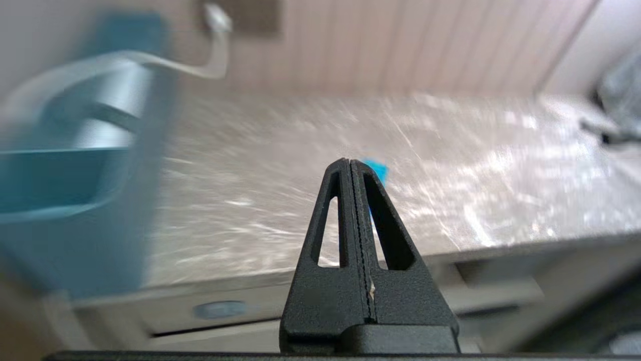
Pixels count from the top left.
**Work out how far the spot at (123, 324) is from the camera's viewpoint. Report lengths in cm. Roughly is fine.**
51 cm

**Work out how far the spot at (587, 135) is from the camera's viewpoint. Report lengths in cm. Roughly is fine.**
85 cm

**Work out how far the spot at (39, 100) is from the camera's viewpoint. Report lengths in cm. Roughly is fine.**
37 cm

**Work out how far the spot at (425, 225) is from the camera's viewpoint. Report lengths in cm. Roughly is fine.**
56 cm

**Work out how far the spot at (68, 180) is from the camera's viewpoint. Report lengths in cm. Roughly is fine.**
34 cm

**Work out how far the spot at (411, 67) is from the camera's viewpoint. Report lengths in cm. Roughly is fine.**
85 cm

